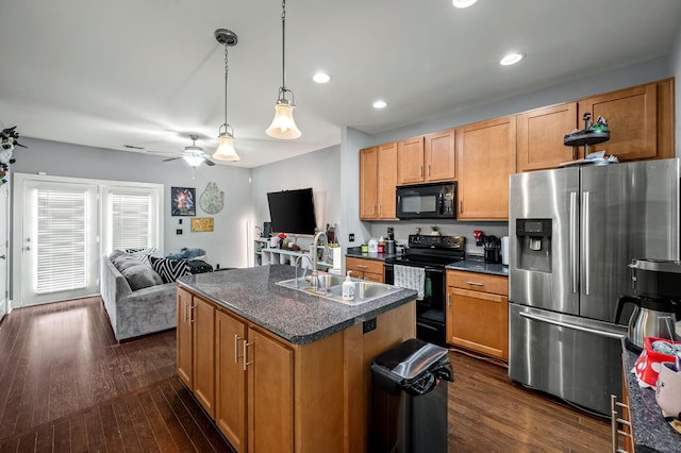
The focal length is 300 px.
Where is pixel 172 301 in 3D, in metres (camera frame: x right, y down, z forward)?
(-2.09, 0.93, 3.68)

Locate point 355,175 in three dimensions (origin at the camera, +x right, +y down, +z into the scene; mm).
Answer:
(218, -714, 4176)

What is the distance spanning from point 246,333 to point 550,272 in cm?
223

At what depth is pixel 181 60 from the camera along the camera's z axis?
2412 mm

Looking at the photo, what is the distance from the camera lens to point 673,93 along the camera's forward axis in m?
2.12

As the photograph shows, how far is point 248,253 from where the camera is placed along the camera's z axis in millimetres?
7484

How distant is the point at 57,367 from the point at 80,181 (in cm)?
352

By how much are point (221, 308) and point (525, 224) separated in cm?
234

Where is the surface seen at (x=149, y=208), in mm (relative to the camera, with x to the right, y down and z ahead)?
(-3785, -348, 5855)

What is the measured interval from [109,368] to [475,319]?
3.51m

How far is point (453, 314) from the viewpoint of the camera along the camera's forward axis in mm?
2963

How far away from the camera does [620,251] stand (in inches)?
77.7

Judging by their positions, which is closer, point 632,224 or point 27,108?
point 632,224

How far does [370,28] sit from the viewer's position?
2002 millimetres

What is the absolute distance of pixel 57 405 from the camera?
7.33ft

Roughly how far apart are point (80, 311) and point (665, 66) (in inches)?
288

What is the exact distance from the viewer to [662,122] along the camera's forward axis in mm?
2184

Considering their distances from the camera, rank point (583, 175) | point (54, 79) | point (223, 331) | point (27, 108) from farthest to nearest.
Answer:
point (27, 108) → point (54, 79) → point (583, 175) → point (223, 331)

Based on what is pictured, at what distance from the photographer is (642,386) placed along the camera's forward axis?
937 mm

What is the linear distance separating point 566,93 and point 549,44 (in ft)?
2.81

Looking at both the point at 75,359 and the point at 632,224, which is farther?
the point at 75,359

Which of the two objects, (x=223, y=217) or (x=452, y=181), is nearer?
(x=452, y=181)

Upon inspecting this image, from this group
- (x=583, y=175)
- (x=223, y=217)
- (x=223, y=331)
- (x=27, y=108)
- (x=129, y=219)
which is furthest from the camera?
(x=223, y=217)
